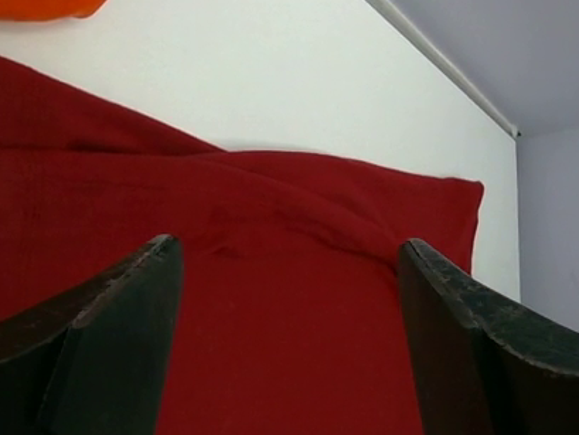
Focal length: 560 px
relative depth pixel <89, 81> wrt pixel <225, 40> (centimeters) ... -8.8
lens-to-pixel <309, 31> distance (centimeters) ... 48.8
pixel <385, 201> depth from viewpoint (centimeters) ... 56.4
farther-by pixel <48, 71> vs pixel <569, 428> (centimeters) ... 24.3
